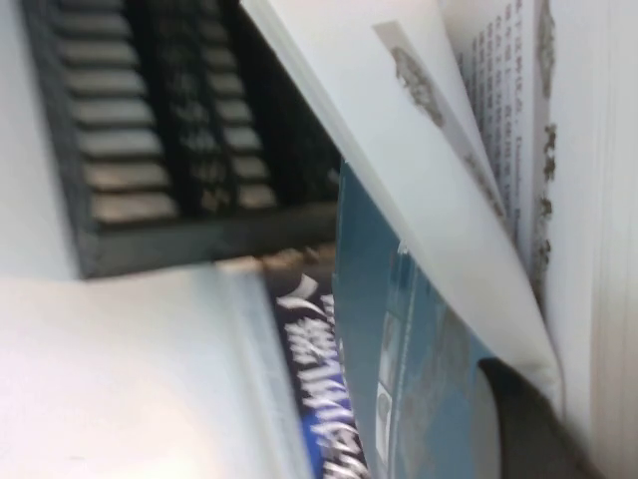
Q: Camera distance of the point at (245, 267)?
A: 44.4 cm
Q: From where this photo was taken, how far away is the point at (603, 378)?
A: 9.3 cm
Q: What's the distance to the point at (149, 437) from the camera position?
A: 40.4 cm
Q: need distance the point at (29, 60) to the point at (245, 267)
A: 23.3 cm
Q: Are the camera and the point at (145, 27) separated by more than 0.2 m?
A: yes
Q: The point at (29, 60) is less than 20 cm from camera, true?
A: no
